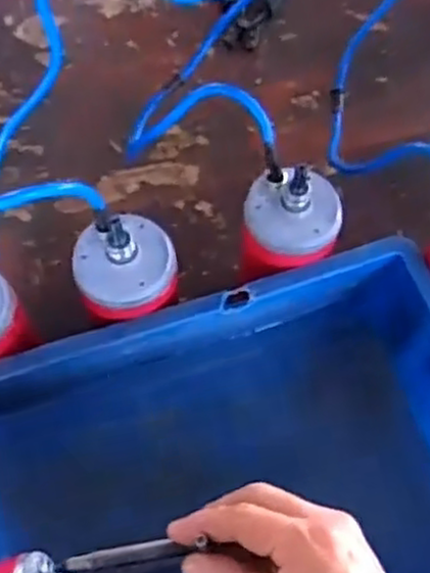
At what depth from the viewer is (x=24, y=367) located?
0.53 meters

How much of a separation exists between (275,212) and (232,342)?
4.90 inches

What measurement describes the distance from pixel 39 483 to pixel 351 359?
0.921ft

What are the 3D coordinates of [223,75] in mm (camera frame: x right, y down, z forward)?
(10, -234, 829)

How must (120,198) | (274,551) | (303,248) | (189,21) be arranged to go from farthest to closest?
1. (189,21)
2. (120,198)
3. (303,248)
4. (274,551)

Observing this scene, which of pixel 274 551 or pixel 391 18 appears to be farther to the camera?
pixel 391 18

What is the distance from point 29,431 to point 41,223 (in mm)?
237

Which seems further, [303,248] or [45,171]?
[45,171]

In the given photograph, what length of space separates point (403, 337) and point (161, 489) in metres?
0.24

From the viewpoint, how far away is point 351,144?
808 millimetres

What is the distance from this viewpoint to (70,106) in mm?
809

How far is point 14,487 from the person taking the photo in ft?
1.93

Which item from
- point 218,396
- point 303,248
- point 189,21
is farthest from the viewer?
point 189,21

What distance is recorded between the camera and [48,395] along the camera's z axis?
60.8cm

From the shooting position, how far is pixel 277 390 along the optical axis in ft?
2.01

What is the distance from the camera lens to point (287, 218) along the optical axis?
553 millimetres

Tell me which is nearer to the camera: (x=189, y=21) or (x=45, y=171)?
(x=45, y=171)

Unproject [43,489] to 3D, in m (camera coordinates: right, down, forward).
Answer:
(-0.141, 0.168, 0.596)

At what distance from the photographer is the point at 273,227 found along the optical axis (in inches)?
21.96

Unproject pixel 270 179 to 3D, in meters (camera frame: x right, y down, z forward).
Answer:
(0.043, -0.081, 0.563)

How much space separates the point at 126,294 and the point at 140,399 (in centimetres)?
13.1

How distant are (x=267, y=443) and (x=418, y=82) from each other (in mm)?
445

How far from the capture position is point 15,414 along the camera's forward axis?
59.8 cm
